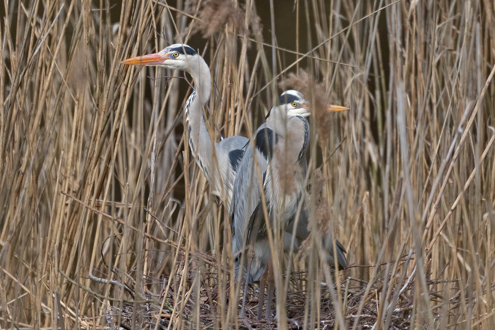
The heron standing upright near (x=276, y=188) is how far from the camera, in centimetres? The estimated depth of the heron standing upright near (x=276, y=188) from the camera is 231.9 cm.
